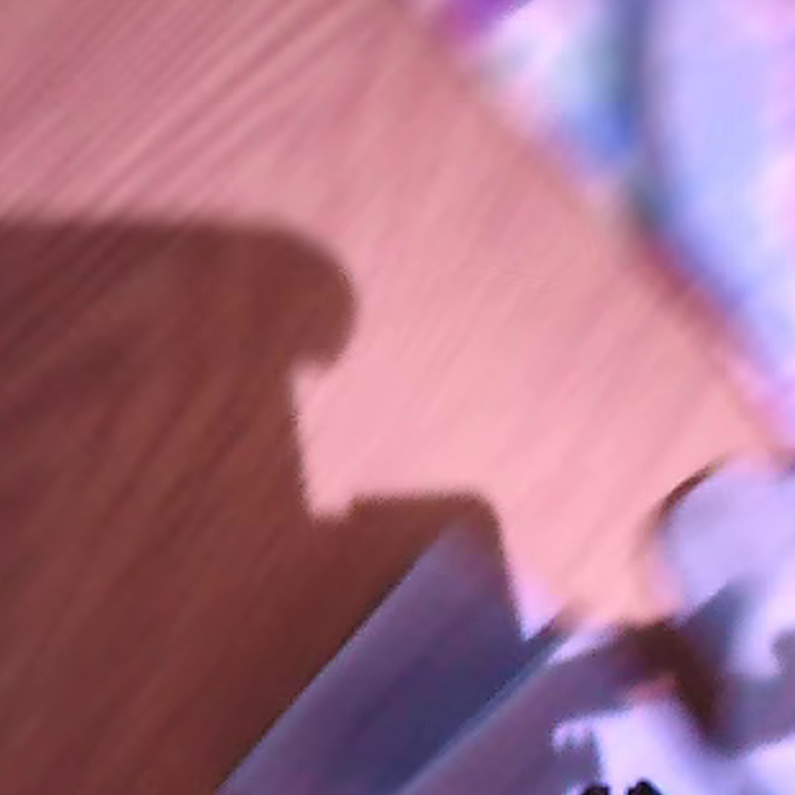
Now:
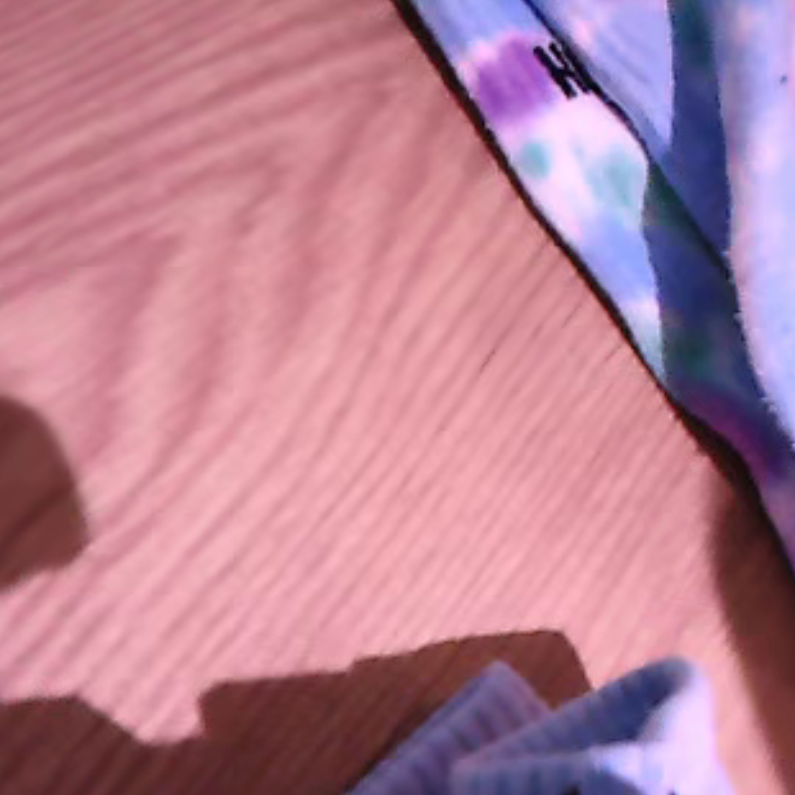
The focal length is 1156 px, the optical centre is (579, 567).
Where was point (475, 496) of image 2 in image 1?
[482, 368]
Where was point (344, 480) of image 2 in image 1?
[378, 372]
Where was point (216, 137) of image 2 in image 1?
[249, 111]
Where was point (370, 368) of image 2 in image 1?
[389, 278]
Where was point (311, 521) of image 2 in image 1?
[356, 408]
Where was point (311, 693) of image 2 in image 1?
[370, 535]
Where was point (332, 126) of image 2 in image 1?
[338, 78]
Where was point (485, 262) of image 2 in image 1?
[476, 167]
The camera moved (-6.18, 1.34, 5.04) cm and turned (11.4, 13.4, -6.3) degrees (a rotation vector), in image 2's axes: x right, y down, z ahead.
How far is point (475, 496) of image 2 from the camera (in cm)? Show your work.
In image 1: (482, 368)
Lens distortion: small
Corrected for the turn = (482, 368) rotated by (-11.4, -13.4, 6.3) degrees = (213, 572)
Shift in x = 213 − 475 = -262 px
Pixels from centre = 213 − 579 = -366 px
Depth = (focal length × move right − pixels from centre × move ahead) / shift = (1156 × (-6.18) − (-366) × 5.04) / (-262) = (-7144.08 − (-1844.64)) / (-262) = -5299.44 / (-262) = 20.2 cm
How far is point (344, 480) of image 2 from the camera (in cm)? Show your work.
In image 1: (378, 372)
Lens distortion: small
Corrected for the turn = (378, 372) rotated by (-11.4, -13.4, 6.3) degrees = (99, 562)
Shift in x = 99 − 344 = -245 px
Pixels from centre = 99 − 579 = -480 px
Depth = (focal length × move right − pixels from centre × move ahead) / shift = (1156 × (-6.18) − (-480) × 5.04) / (-245) = (-7144.08 − (-2419.2)) / (-245) = -4724.88 / (-245) = 19.3 cm
